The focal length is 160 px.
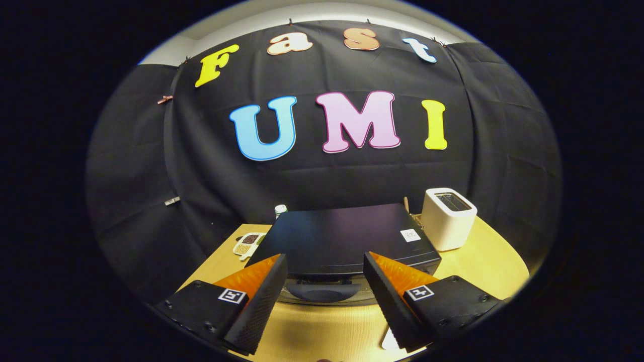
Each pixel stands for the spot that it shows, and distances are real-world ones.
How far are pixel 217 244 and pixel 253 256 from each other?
2.622ft

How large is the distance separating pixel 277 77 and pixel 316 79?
7.37 inches

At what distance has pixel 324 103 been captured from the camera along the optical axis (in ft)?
2.09

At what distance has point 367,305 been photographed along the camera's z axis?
265 millimetres

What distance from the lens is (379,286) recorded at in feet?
0.30

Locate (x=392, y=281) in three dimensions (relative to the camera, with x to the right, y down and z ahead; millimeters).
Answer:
(44, 72, 87)

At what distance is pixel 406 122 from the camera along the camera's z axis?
2.164 ft

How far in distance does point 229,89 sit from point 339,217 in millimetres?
867

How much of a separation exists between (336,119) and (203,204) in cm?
86.0

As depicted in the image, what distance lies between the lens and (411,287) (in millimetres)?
74

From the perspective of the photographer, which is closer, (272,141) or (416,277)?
(416,277)

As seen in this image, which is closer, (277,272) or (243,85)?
(277,272)

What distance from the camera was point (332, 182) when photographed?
752 mm

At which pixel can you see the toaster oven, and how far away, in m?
[347, 236], 0.293 m

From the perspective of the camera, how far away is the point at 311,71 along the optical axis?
0.58 m

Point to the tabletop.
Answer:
(322, 332)

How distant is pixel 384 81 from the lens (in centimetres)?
59.2

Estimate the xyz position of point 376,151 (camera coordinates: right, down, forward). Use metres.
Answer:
(0.225, -0.190, 0.707)
